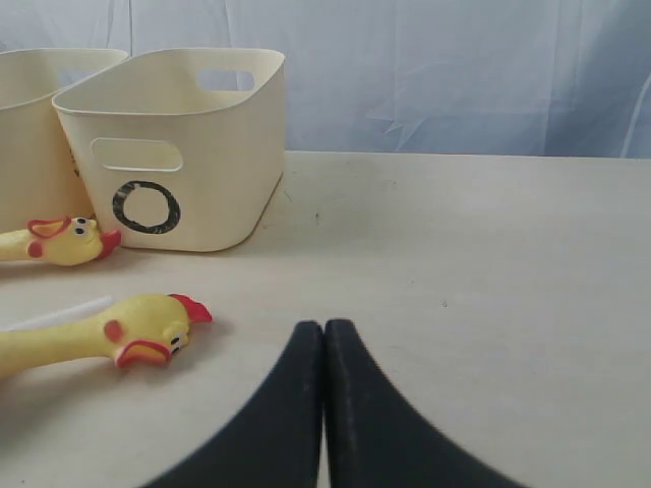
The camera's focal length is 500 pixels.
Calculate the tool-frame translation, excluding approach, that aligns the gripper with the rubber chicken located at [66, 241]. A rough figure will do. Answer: Left by 0.22 m, then down by 0.10 m.
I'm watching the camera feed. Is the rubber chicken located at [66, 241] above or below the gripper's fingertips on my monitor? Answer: Above.
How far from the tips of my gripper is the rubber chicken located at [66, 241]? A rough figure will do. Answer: 0.40 m.
